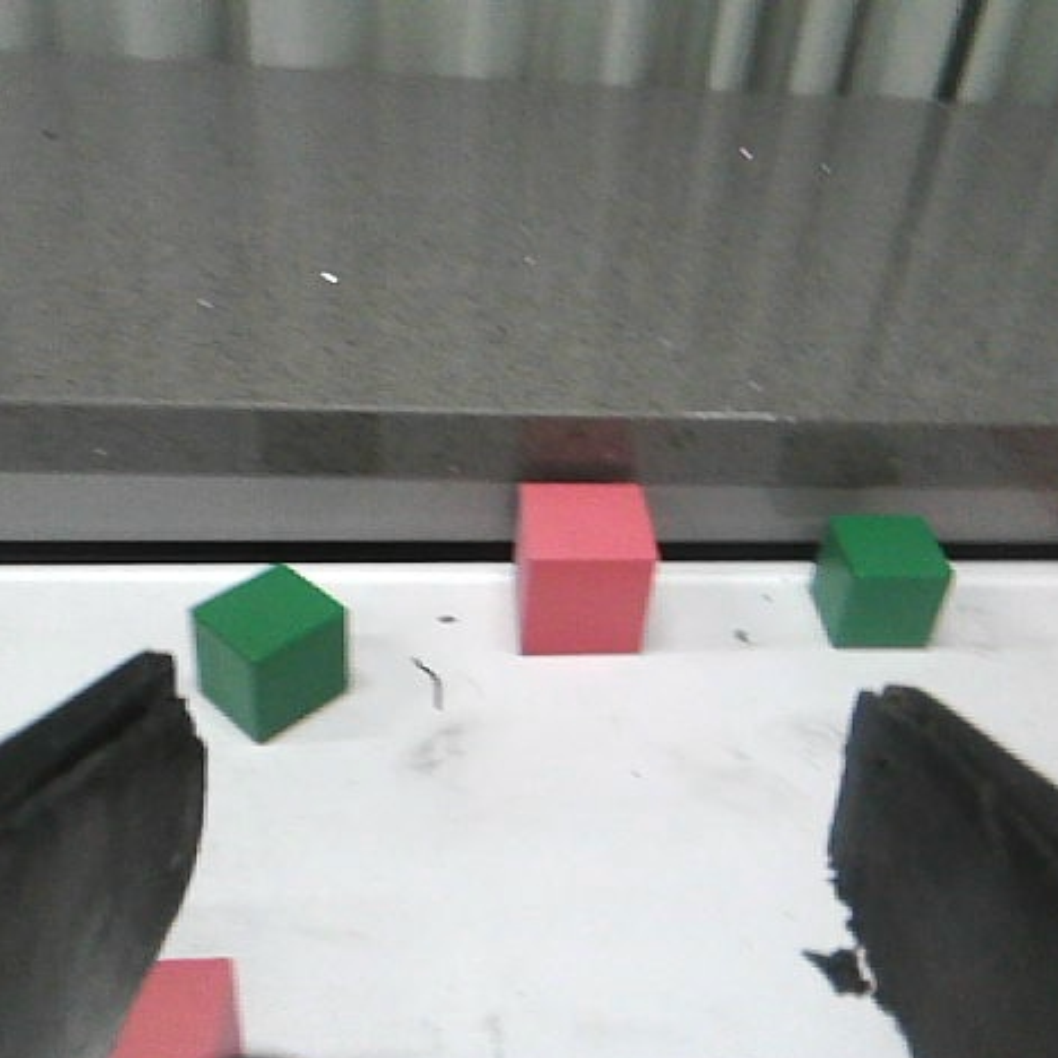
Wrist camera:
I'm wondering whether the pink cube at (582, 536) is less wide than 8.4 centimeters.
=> Yes.
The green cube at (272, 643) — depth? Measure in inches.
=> I'd estimate 18.1 inches.
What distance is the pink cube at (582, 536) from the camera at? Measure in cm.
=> Approximately 51.5 centimeters.
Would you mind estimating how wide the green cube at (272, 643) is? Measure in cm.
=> That'd be about 7.3 centimeters.
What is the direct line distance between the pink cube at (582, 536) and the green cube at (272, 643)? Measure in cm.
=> They're about 14.7 centimeters apart.
